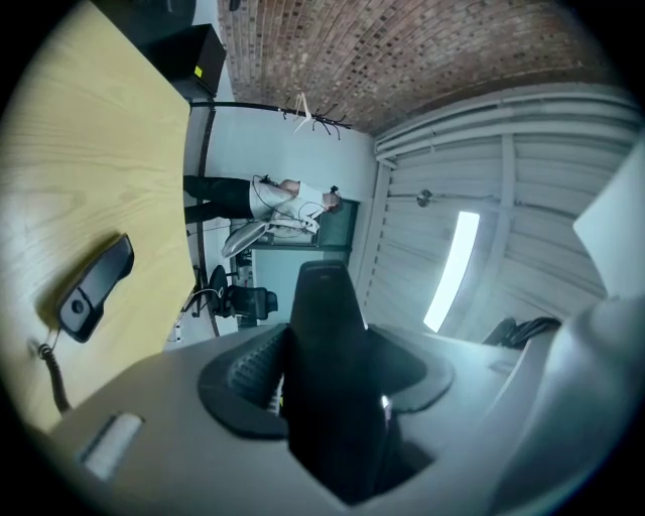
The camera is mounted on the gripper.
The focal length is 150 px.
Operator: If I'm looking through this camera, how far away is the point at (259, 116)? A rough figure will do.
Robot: 1.6 m.
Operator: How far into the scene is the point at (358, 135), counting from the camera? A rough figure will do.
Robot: 2.1 m.
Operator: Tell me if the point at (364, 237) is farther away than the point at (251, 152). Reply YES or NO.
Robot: YES.
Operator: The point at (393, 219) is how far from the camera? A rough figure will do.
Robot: 2.4 m.
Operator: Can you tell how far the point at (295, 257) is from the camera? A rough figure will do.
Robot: 2.7 m.
